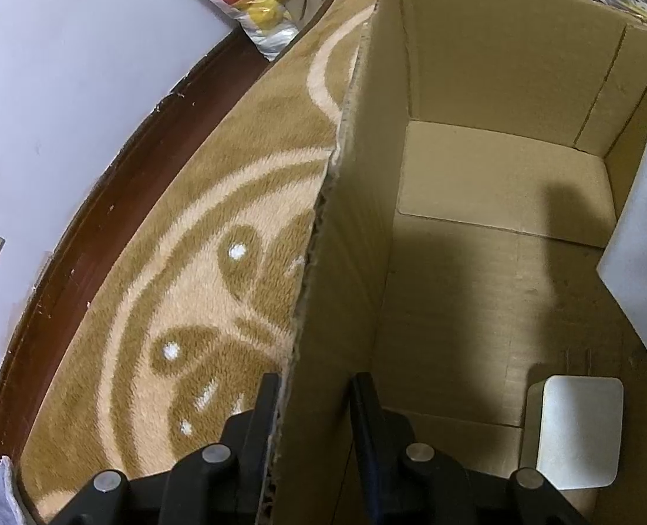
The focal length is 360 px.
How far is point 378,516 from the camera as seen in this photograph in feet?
0.196

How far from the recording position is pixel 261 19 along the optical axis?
83.1 centimetres

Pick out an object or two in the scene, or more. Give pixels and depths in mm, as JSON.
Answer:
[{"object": "open cardboard box", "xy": [498, 56], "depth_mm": 144}, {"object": "box floor", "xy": [459, 319], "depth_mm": 165}, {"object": "tan patterned carpet", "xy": [205, 273], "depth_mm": 228}]

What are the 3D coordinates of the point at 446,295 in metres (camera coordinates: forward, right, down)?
(0.171, 0.060, 0.015)

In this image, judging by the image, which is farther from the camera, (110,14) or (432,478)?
(110,14)

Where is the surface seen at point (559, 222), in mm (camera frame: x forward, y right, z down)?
(170, 131, -25)

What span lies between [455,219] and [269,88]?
211 millimetres

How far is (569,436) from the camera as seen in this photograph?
11.3 centimetres

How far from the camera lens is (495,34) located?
132mm

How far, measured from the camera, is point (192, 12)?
0.821 m

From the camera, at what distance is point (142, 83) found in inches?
32.66

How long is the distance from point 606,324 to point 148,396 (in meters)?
0.274

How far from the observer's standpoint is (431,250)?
180mm

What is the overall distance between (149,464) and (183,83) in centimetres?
104.9

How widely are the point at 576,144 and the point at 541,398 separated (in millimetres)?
156

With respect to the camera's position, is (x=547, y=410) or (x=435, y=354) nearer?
(x=547, y=410)

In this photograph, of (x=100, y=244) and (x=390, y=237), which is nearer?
(x=390, y=237)

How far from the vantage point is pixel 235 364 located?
0.652ft
